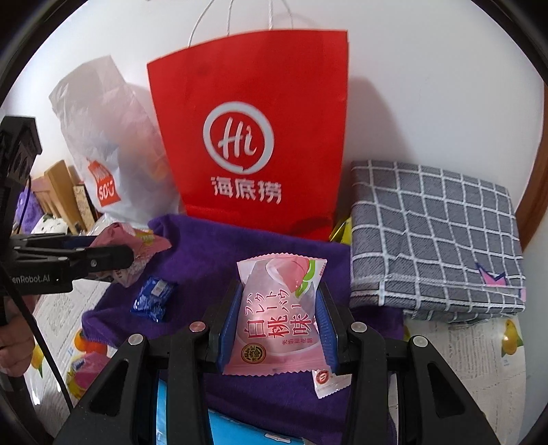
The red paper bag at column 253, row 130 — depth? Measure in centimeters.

approx. 19.5 cm

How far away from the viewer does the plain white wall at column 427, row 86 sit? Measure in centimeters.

approx. 19.8 cm

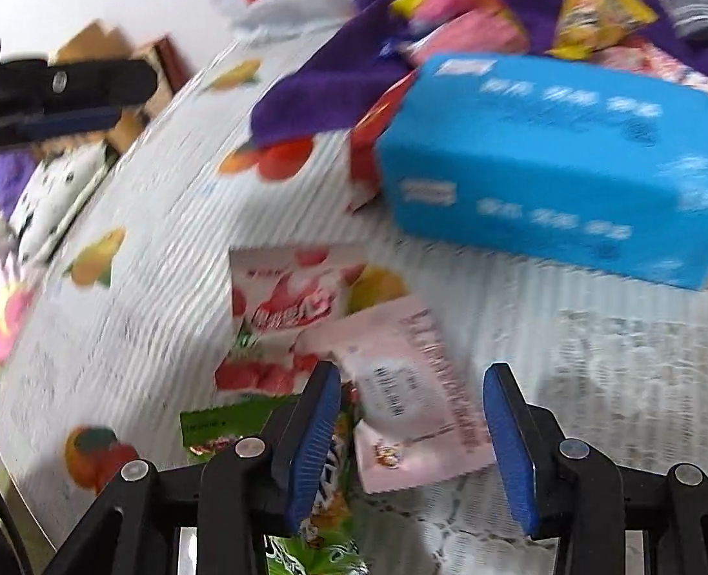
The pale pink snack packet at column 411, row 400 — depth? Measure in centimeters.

approx. 13.5 cm

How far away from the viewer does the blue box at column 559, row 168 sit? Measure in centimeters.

approx. 12.4 cm

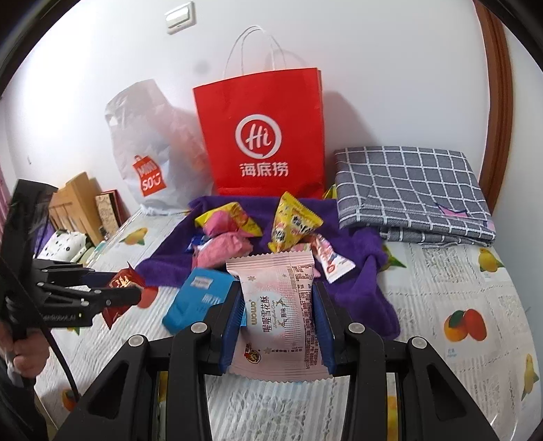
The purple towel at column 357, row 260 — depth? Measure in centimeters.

approx. 27.9 cm

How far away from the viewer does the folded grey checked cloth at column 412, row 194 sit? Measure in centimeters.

approx. 33.0 cm

